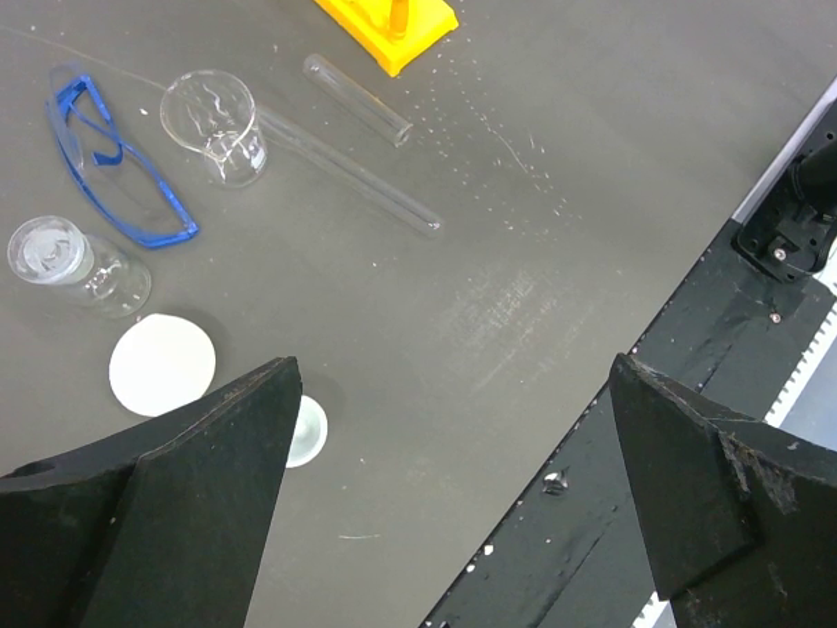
Give the horizontal offset in the image from the fingertips to the yellow holed tube rack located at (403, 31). Use a full sentence. Answer: The left/right gap between the gripper fingers and the yellow holed tube rack measures 4.0 centimeters to the left.
Depth of the yellow holed tube rack from the viewer? Use a full sentence. Answer: From where the picture was taken, the yellow holed tube rack is about 42.6 centimeters away.
